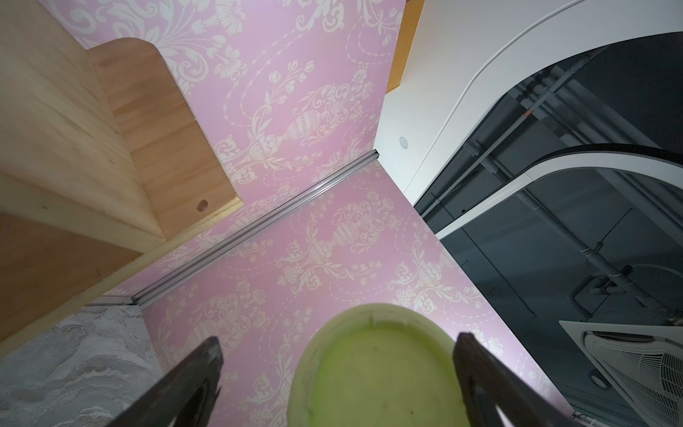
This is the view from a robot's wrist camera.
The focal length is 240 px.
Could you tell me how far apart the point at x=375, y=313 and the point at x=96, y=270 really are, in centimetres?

17.0 cm

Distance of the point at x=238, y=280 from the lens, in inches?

32.3 in

